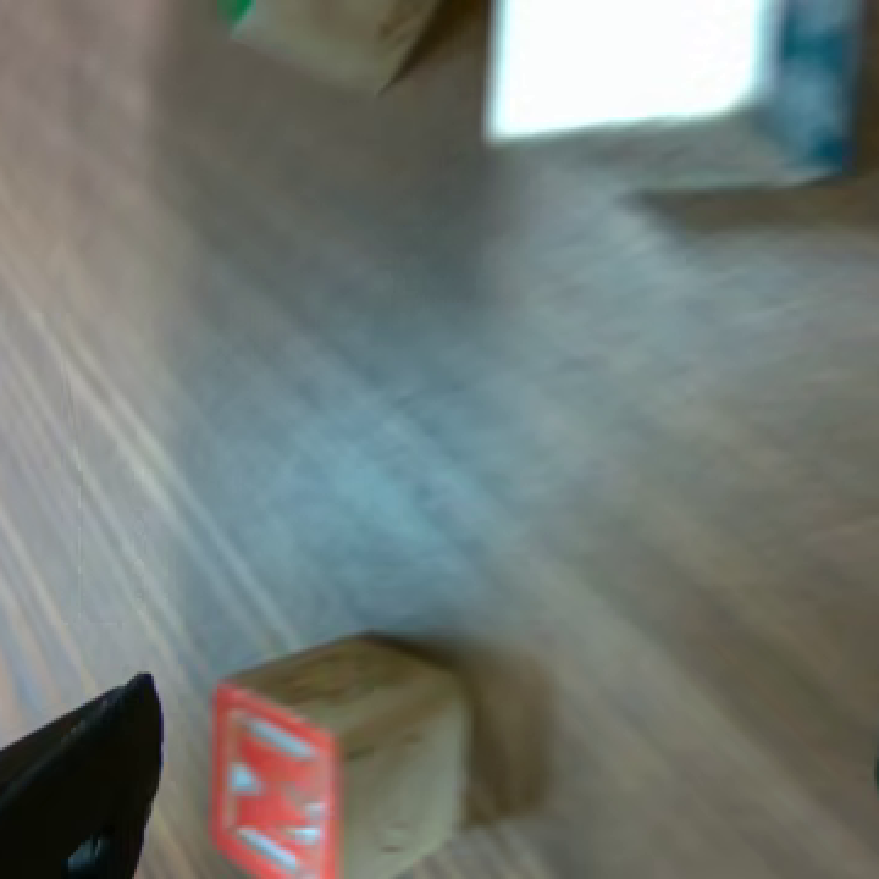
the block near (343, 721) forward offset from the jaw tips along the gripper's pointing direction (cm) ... 1.7
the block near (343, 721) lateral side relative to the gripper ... left
